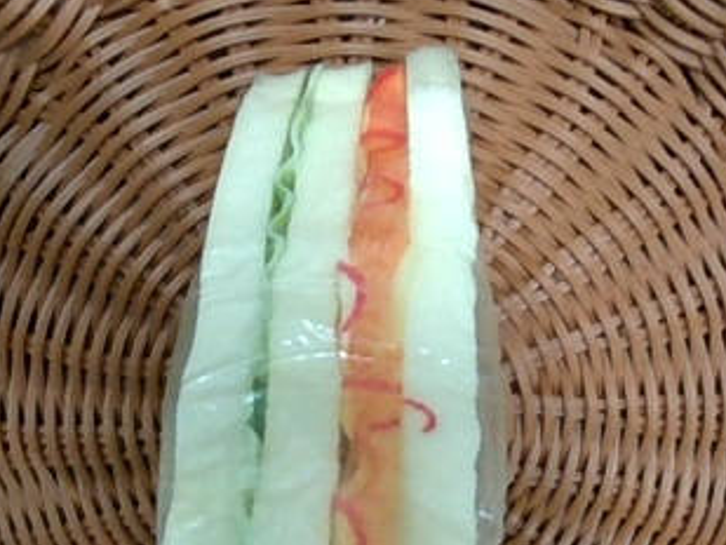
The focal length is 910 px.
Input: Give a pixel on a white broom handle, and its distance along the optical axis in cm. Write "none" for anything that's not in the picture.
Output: none
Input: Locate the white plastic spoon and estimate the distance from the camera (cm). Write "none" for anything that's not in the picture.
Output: none
